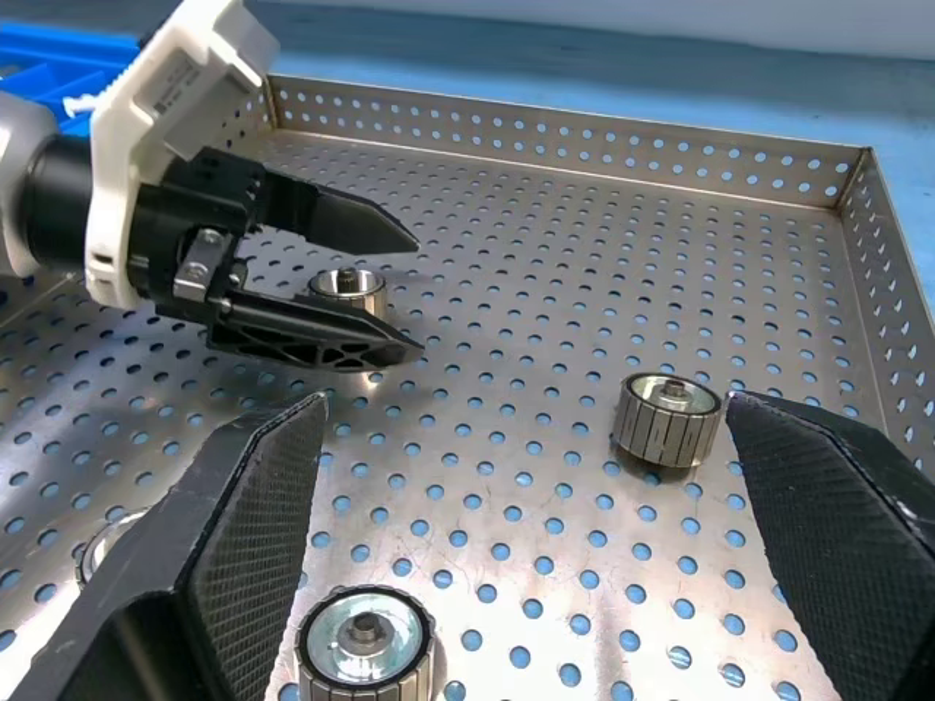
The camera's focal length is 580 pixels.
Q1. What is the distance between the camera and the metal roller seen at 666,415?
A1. Around 8.0 in.

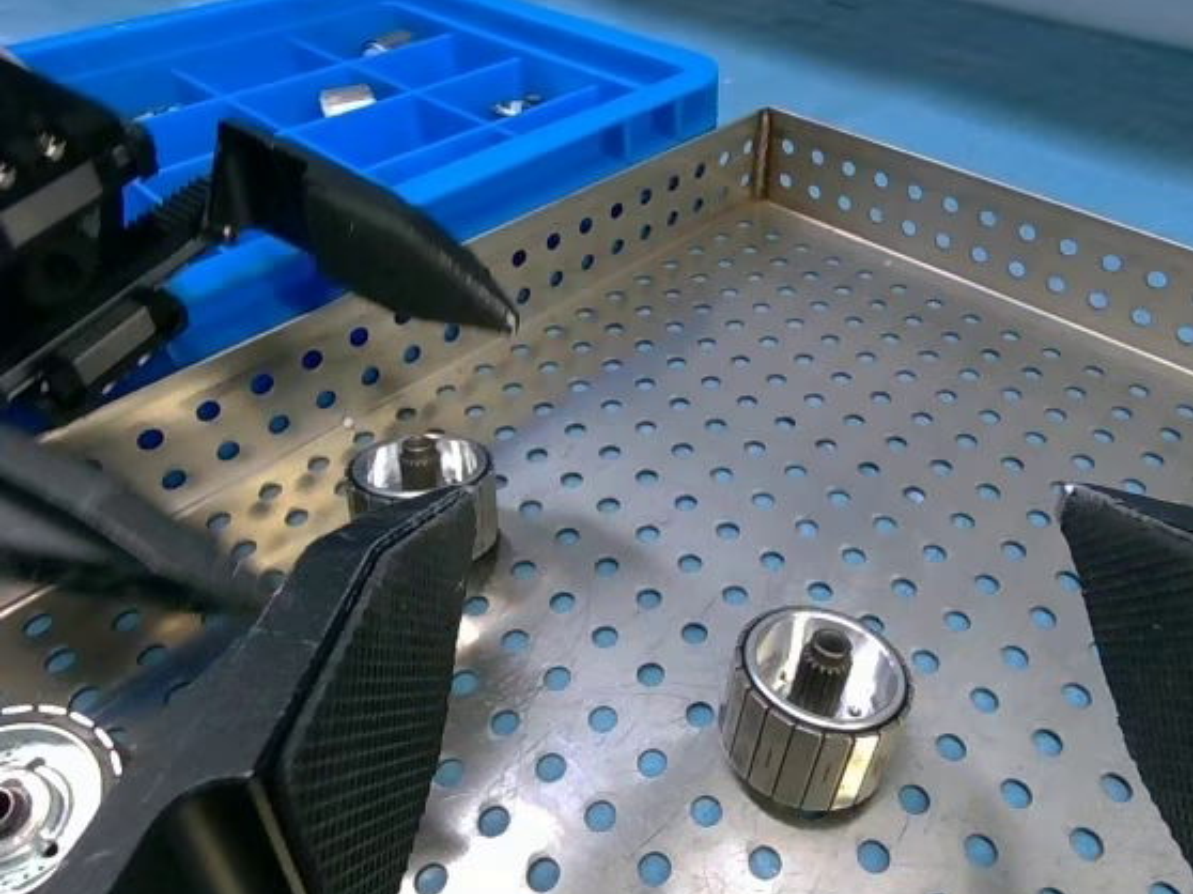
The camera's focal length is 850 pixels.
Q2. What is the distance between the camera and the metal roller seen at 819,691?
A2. Around 6.4 in.

